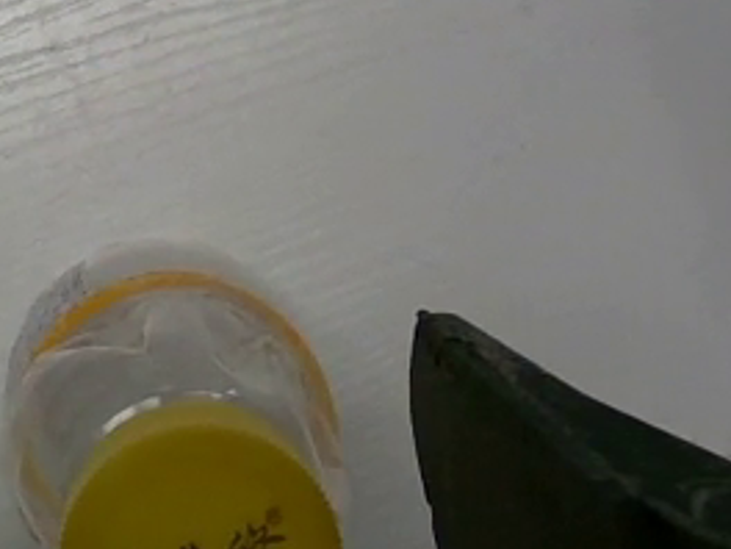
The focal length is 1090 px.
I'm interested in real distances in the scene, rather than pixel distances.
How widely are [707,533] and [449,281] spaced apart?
0.196m

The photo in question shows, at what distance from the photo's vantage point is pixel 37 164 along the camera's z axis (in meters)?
0.251

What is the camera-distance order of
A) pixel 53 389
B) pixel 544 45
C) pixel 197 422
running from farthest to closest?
pixel 544 45, pixel 53 389, pixel 197 422

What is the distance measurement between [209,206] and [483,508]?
15.4cm

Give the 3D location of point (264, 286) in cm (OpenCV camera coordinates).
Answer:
(-2.5, 0.3, 26.4)

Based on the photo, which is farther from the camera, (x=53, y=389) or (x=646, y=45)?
(x=646, y=45)

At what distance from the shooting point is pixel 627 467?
9.5 centimetres

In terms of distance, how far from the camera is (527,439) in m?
0.106

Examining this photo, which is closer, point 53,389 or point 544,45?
point 53,389

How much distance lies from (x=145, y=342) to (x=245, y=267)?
109 millimetres

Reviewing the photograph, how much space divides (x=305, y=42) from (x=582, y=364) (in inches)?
4.08

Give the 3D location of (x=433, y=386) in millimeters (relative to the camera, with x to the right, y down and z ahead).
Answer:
(8, 14, 140)

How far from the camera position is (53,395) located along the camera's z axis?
6.27 inches

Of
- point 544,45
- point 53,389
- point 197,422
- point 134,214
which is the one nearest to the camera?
point 197,422

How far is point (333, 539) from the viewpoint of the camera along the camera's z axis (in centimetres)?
12.5

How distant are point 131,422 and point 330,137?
0.485 feet

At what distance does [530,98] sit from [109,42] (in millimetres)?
104

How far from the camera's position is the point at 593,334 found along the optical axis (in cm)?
28.3

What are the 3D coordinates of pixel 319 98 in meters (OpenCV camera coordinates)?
(-0.011, -0.043, 0.265)

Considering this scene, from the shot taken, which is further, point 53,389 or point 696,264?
point 696,264

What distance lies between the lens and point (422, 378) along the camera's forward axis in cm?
14.7

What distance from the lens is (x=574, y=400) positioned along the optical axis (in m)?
0.112

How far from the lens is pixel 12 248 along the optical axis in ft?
0.821
